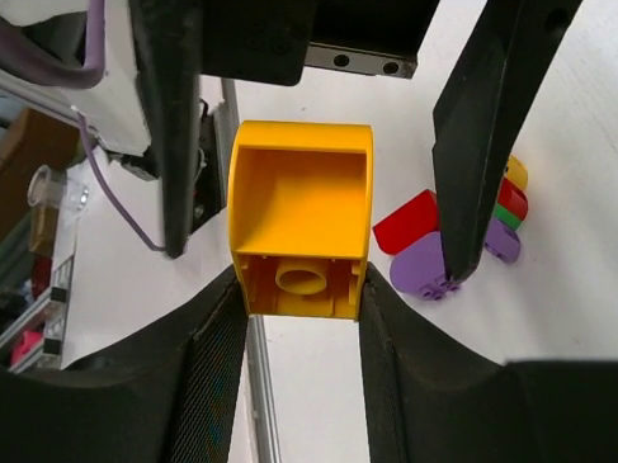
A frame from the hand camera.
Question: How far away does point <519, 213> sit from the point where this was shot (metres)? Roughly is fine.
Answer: ~0.38 metres

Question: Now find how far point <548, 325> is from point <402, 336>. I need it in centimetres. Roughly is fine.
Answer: ~30 centimetres

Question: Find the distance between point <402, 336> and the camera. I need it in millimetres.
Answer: ~92 millimetres

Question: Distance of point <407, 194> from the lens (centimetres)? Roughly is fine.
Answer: ~47 centimetres

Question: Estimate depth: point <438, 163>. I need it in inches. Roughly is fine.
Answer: ~7 inches

